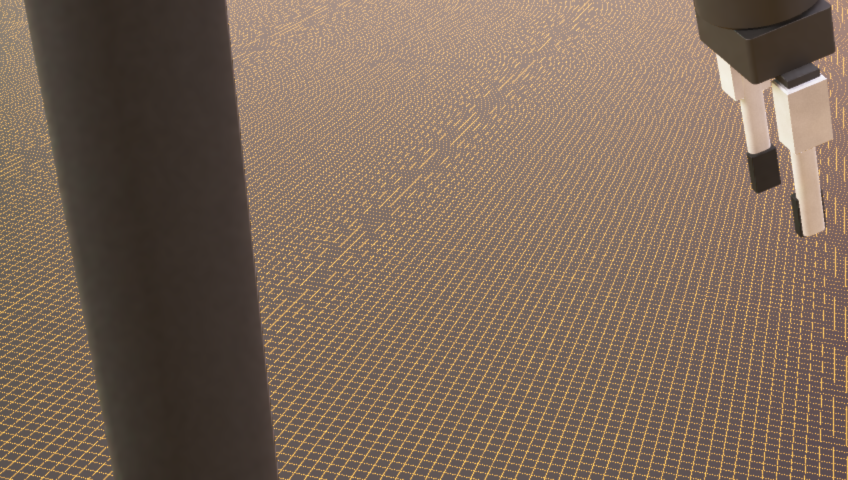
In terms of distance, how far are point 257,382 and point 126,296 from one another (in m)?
0.063

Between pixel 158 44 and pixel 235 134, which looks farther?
pixel 235 134

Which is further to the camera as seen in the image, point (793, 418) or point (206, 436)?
point (793, 418)

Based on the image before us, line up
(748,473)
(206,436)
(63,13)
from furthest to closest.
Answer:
1. (748,473)
2. (206,436)
3. (63,13)

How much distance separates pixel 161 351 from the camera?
40.5cm

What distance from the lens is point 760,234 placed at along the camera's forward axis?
1577mm

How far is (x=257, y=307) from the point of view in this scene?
42.7cm

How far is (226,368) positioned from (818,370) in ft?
3.105

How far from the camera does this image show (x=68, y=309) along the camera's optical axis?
4.215ft

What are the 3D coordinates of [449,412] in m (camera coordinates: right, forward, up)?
(0.023, 1.127, -0.158)

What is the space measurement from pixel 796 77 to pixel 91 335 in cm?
45.2

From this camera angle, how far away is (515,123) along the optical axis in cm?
197.7

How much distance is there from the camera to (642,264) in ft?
4.815

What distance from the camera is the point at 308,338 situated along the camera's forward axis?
1250mm

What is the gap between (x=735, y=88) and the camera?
0.787 m

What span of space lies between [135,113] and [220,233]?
0.169ft

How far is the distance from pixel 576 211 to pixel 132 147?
128.4cm

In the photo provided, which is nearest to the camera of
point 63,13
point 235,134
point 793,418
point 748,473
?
point 63,13

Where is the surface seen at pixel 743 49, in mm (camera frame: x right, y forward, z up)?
(183, 704, 109)

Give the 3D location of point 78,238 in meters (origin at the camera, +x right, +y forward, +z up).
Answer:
(-0.111, 0.395, 0.000)

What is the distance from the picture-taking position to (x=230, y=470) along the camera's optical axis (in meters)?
0.435

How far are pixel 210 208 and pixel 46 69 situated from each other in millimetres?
65
